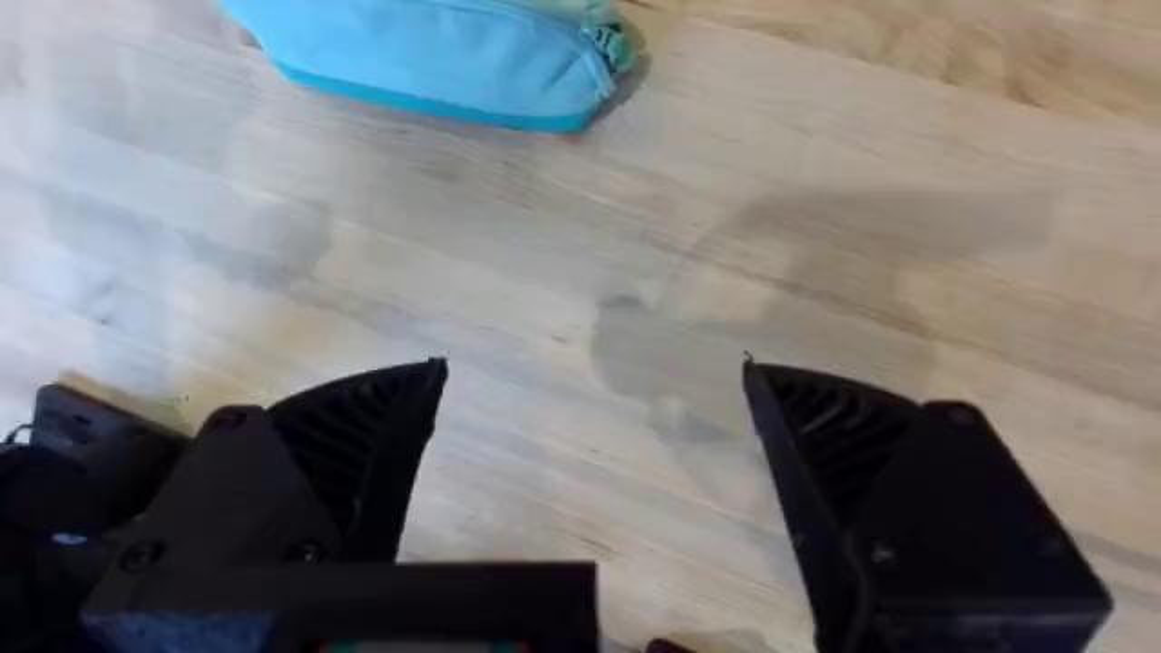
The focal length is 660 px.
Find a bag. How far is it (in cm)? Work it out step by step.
Pixel: (497, 62)
Endpoints: (276, 66), (630, 66)
Size in the image = 630 − 276 = 354 px
Real size ≈ 20.8 cm
Distance from the camera = focal length × real size ÷ size in the image = 660 × 20.8 ÷ 354 = 38.8 cm
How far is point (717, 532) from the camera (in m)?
0.42
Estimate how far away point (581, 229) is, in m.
0.42
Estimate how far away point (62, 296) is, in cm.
50.8
